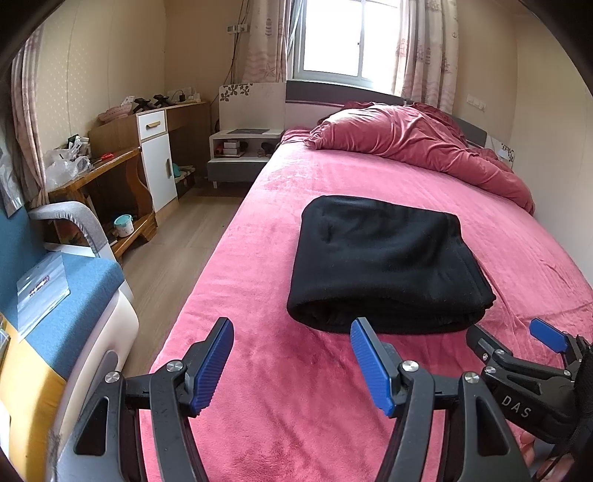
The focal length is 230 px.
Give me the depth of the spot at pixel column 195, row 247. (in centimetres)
112.6 cm
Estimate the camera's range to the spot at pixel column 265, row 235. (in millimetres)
419 mm
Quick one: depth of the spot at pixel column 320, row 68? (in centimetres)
141.8 cm
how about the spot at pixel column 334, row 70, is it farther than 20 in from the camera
yes
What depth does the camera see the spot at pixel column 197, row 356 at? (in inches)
3.2 in
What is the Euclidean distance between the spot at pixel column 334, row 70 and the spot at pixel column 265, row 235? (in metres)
1.876 m
